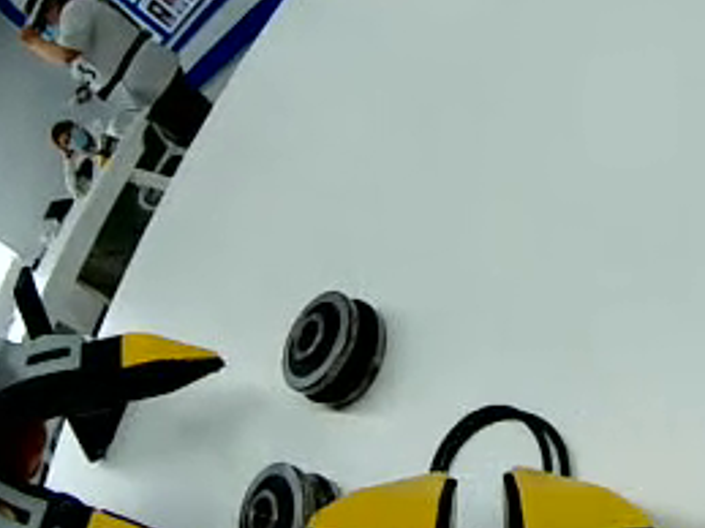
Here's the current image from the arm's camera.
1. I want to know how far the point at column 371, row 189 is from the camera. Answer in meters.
It's about 0.286 m away.
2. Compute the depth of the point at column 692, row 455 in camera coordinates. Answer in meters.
Roughly 0.108 m.
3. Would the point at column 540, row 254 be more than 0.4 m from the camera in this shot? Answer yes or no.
no
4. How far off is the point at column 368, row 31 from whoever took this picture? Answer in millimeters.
Close to 433 mm.
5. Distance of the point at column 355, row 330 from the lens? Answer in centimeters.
20.6 cm.
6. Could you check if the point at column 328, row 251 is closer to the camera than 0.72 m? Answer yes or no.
yes
